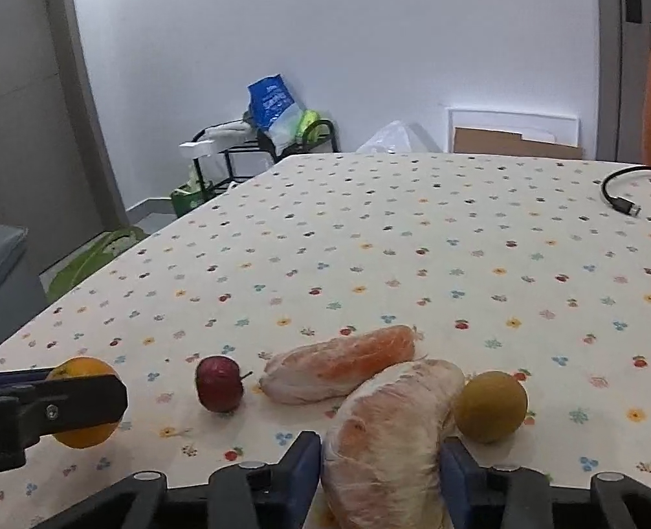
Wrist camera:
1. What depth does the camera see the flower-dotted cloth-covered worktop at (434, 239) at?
31.0 cm
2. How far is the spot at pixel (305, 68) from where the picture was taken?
184.2 cm
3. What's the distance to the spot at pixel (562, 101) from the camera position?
141.0 cm
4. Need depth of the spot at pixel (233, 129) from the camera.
196.0 cm
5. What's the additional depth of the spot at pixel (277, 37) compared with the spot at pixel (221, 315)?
156.0 cm
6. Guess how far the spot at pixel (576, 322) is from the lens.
21.4 cm
